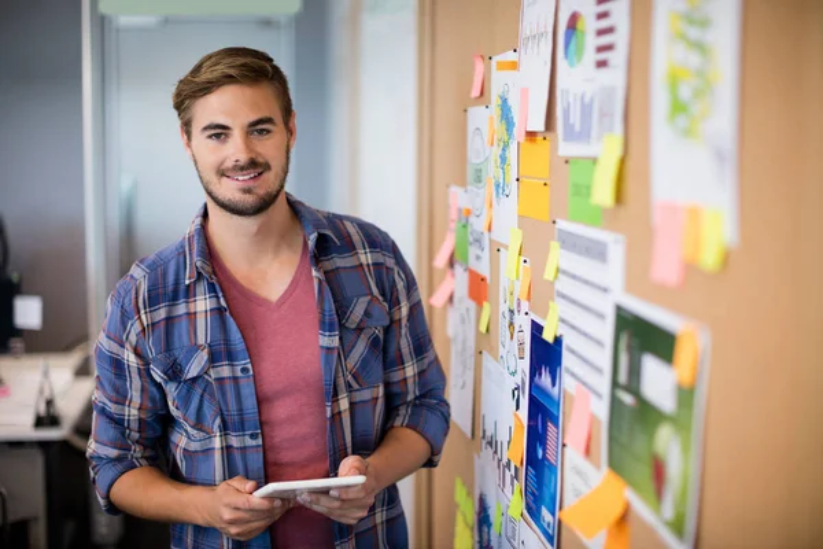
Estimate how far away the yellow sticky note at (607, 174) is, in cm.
123.9
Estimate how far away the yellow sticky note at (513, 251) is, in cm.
176.7
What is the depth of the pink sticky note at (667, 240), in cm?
108.5
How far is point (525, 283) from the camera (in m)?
1.71
